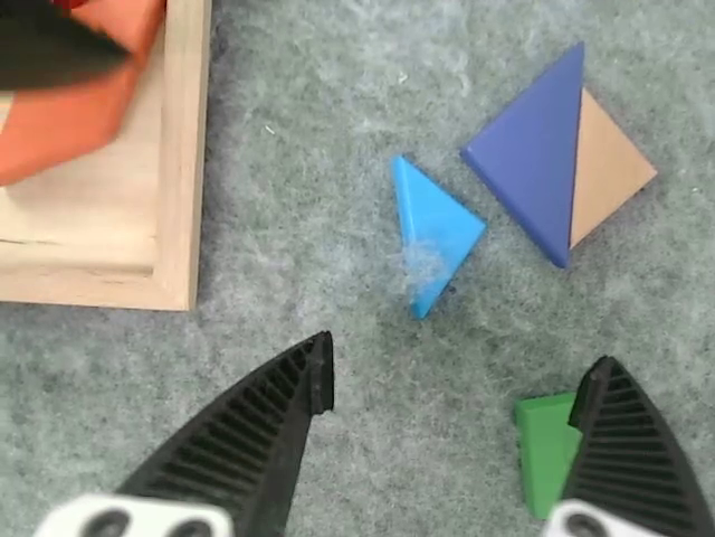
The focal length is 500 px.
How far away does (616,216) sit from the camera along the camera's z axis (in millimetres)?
159

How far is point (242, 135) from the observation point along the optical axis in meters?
0.150

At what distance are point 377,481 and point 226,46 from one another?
13.9cm

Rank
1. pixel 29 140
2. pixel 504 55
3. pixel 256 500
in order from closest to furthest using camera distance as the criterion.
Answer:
pixel 256 500 → pixel 29 140 → pixel 504 55

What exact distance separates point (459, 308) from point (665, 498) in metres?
0.083

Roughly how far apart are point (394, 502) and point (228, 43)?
0.487 feet

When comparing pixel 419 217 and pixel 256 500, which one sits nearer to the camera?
pixel 256 500

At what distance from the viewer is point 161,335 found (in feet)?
0.496

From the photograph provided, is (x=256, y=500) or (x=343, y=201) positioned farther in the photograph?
(x=343, y=201)

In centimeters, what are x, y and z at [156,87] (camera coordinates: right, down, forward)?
(-6.0, -5.2, 14.5)

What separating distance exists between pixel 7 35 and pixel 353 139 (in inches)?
3.39

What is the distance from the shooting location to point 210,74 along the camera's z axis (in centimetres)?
14.8

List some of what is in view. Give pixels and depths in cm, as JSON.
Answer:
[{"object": "light blue triangle", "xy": [430, 229], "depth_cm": 14.5}, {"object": "dark blue triangle", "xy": [537, 150], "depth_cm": 14.8}, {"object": "tray", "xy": [184, 168], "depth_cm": 14.0}, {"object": "tan triangle", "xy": [602, 168], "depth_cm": 14.9}]

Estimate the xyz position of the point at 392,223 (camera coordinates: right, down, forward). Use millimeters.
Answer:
(8, -14, 154)

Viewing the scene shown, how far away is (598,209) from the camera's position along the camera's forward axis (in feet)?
0.492

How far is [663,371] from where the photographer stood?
162 millimetres

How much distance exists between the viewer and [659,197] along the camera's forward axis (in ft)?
0.522

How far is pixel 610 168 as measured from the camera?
150 millimetres
